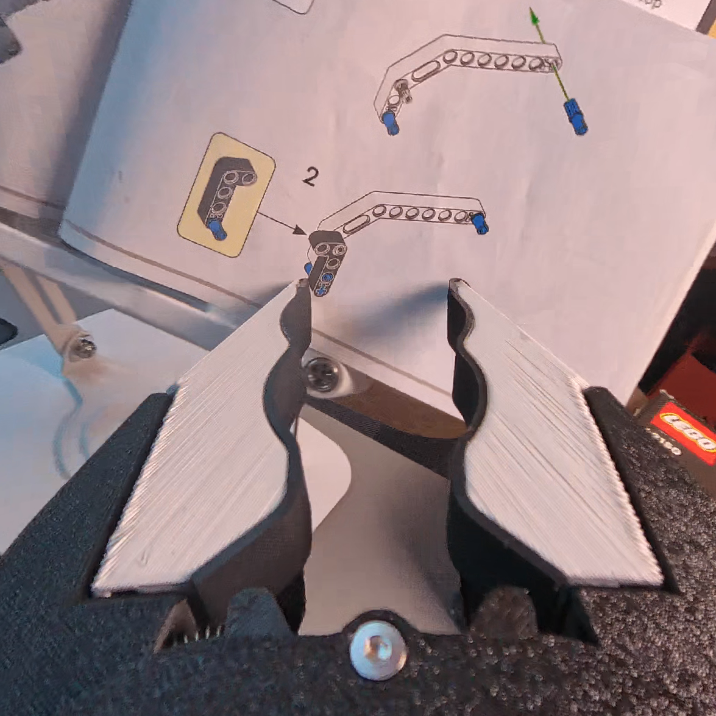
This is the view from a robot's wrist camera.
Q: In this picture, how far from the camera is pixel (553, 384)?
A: 9.4 centimeters
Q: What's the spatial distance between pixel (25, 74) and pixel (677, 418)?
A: 29.5 centimeters
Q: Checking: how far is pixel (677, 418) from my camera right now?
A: 23.5 centimeters
